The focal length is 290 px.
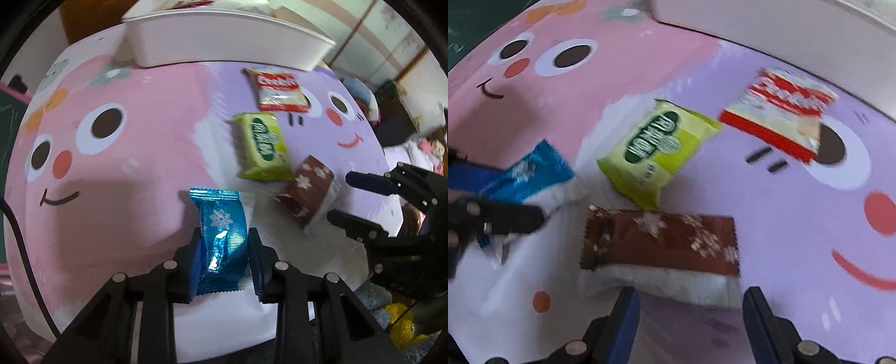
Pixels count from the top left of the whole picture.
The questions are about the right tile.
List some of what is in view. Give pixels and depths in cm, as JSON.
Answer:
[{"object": "brown pack", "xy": [662, 244], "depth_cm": 13.7}, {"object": "blue pack", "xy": [530, 175], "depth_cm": 15.1}]

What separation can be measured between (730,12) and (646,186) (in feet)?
0.603

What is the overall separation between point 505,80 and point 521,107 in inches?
2.58

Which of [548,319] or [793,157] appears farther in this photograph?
[793,157]

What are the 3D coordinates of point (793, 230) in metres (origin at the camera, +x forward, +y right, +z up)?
(0.152, 0.070, -0.027)

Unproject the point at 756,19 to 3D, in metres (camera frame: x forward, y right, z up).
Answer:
(0.213, 0.070, 0.146)

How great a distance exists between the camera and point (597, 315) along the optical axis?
0.134 metres

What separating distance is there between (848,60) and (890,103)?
0.176 feet

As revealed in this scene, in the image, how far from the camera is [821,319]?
124 millimetres

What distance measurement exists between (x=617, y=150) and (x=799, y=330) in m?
0.144

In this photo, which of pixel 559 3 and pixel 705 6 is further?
pixel 559 3

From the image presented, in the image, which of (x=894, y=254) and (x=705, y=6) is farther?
(x=705, y=6)

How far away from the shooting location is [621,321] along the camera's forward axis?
3.44 inches

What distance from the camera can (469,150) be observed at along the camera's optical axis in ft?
0.673

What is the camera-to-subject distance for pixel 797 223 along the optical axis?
0.505ft

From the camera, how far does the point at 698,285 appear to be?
0.129m

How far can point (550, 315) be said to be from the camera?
0.134m

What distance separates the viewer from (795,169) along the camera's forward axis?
6.80 inches
